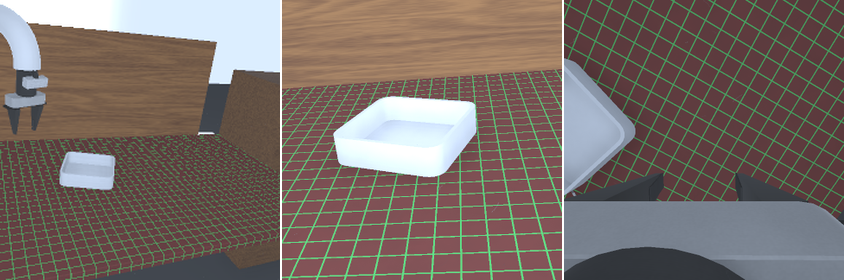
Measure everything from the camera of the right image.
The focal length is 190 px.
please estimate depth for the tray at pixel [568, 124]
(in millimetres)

348 millimetres.

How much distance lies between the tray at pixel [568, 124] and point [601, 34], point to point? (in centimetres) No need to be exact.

Roughly 16 centimetres in a straight line.

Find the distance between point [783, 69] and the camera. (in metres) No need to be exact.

0.32 metres or so.

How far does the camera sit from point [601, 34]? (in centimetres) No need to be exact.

Approximately 32 centimetres.

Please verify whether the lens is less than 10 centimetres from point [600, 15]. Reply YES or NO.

NO.

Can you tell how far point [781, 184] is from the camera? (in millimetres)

Point [781, 184] sits about 354 millimetres away.

